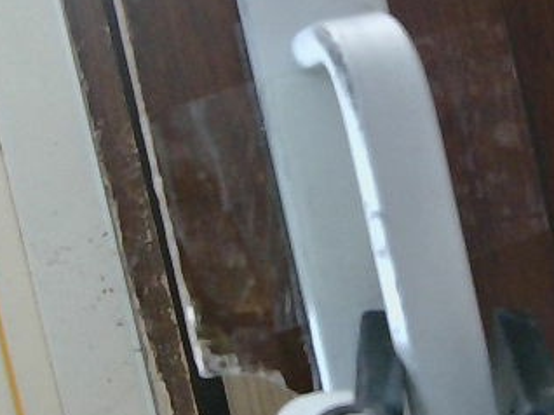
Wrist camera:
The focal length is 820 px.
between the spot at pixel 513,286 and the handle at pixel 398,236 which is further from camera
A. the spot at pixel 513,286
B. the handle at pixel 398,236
A. the spot at pixel 513,286
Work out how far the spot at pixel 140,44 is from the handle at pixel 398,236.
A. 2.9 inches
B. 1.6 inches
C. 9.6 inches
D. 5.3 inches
A. 2.9 inches
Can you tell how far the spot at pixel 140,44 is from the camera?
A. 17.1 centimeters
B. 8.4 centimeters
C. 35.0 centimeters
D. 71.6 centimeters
A. 17.1 centimeters
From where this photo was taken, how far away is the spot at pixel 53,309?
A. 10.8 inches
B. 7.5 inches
A. 10.8 inches
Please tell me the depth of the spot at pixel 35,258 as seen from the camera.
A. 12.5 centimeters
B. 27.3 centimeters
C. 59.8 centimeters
B. 27.3 centimeters
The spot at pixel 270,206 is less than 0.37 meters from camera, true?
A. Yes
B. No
A. Yes
